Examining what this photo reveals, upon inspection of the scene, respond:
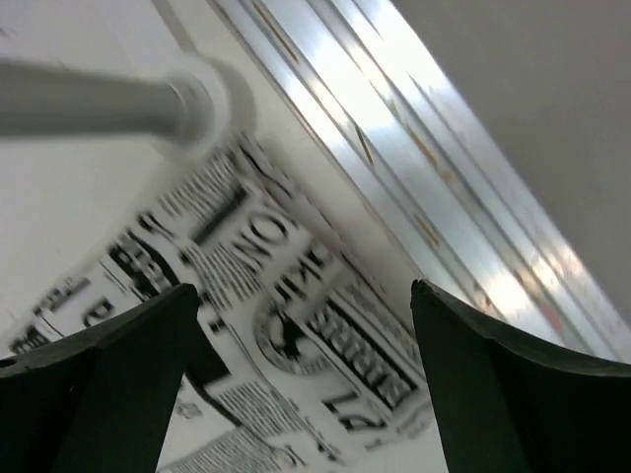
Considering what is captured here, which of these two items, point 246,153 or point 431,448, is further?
point 431,448

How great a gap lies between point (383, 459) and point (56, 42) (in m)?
0.34

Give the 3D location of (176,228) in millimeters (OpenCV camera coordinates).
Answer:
(-73, -6, 202)

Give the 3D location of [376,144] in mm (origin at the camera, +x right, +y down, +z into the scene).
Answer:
(34, -55, 227)

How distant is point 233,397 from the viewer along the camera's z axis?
0.22 m

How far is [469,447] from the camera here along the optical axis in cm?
9.3

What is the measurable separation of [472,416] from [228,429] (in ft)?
0.58

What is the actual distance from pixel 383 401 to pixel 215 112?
16.6 centimetres

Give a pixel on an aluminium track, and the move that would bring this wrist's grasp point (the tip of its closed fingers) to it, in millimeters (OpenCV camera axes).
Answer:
[414, 148], offset (62, -72, 76)

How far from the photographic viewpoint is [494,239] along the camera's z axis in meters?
0.23

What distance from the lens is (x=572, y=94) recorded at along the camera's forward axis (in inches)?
7.59

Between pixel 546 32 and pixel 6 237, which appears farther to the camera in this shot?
pixel 6 237

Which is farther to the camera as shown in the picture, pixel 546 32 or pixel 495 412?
pixel 546 32

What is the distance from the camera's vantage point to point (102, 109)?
13.3 centimetres

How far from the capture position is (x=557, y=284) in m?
0.23

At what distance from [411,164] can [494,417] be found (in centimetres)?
17.0

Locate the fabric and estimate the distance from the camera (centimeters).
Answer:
[297,326], 19.7 centimeters

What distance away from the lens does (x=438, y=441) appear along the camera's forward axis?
254 mm

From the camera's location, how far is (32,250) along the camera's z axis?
10.71 inches
